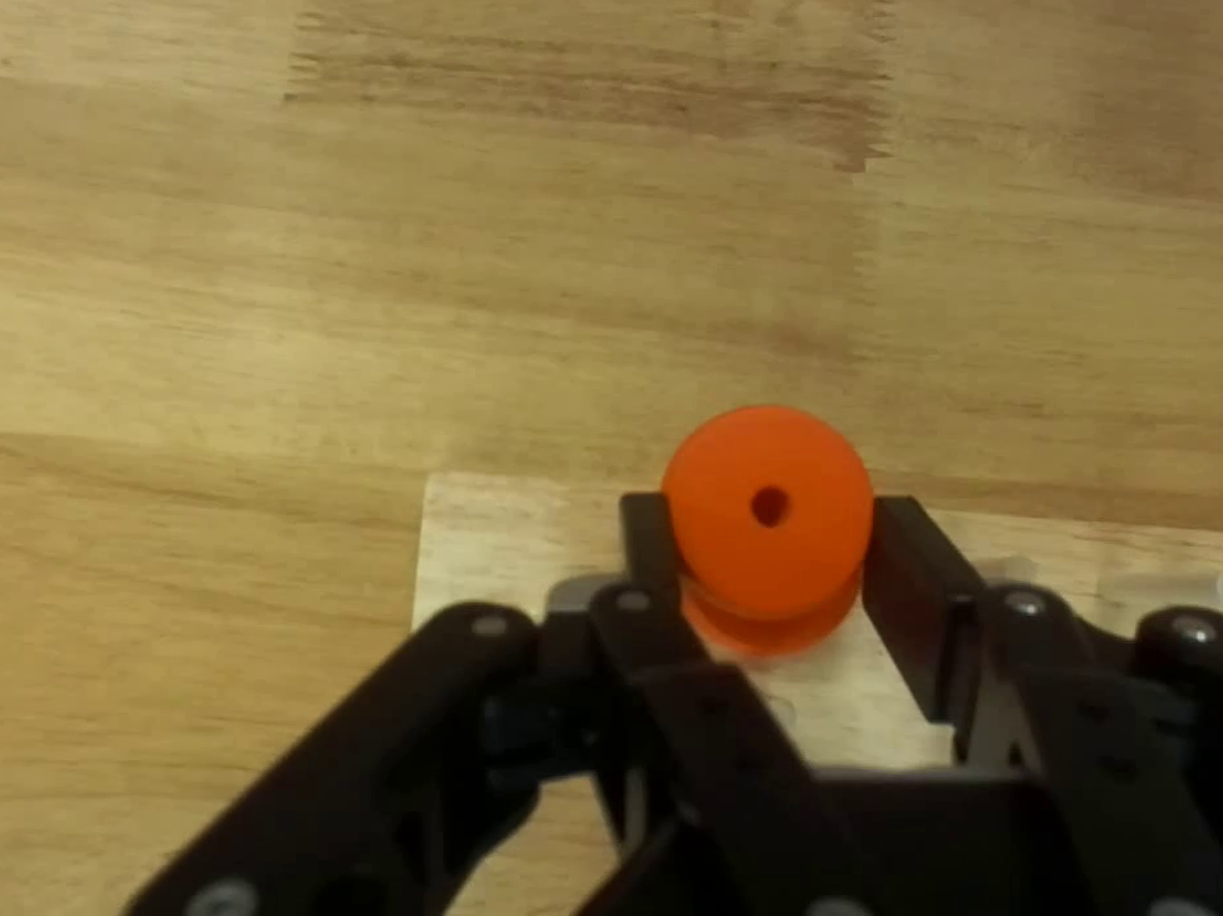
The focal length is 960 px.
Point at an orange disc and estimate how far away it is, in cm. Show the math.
Position in the image: (767, 492)
Edge pixels: (752, 406), (795, 649)
Size in pixels = sqrt((795 - 752)^2 + (649 - 406)^2) = 247 px
True size: about 4.4 cm
Distance = focal length * true size / size in pixels = 960 * 4.4 / 247 = 17.1 cm
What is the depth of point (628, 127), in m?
0.216
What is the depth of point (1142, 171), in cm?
22.4
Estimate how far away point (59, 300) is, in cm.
20.1
